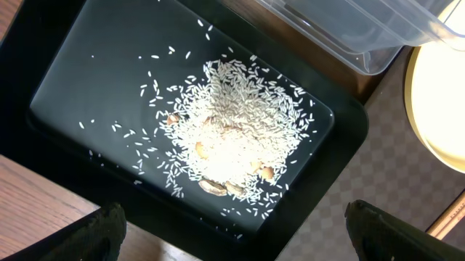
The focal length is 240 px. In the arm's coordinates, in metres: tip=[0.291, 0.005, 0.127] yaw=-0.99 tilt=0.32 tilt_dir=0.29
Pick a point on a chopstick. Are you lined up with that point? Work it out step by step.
Chopstick: at (453, 214)
Spot straight below the gripper: (220, 145)
Error right in the image ≈ 0.254 m
Error up in the image ≈ -0.080 m
Image right, in the arm's axes = (cos(yaw), sin(yaw)) = (cos(-0.99), sin(-0.99)) = (0.549, -0.836)
Image up, in the arm's axes = (-sin(yaw), cos(yaw)) = (0.836, 0.549)
Move = error right × image right + error up × image up = 0.254 × (0.549, -0.836) + (-0.080) × (0.836, 0.549) = (0.073, -0.256) m
Target = tip + move = (0.291, 0.005) + (0.073, -0.256) = (0.364, -0.251) m
Length of the move = √(0.073² + (-0.256)²) = 0.266 m
Lined up (within 0.02 m)? 0.266 ≥ 0.02, so no
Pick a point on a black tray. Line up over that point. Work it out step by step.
Black tray: at (96, 72)
Spot straight below the gripper: (220, 145)
Error right in the image ≈ -0.111 m
Error up in the image ≈ 0.067 m
Image right, in the arm's axes = (cos(yaw), sin(yaw)) = (cos(-0.99), sin(-0.99)) = (0.549, -0.836)
Image up, in the arm's axes = (-sin(yaw), cos(yaw)) = (0.836, 0.549)
Move = error right × image right + error up × image up = -0.111 × (0.549, -0.836) + 0.067 × (0.836, 0.549) = (-0.005, 0.130) m
Target = tip + move = (0.291, 0.005) + (-0.005, 0.130) = (0.286, 0.135) m
Length of the move = √((-0.005)² + 0.130²) = 0.130 m
Lined up to begin with (within 0.02 m)? 0.130 ≥ 0.02, so no
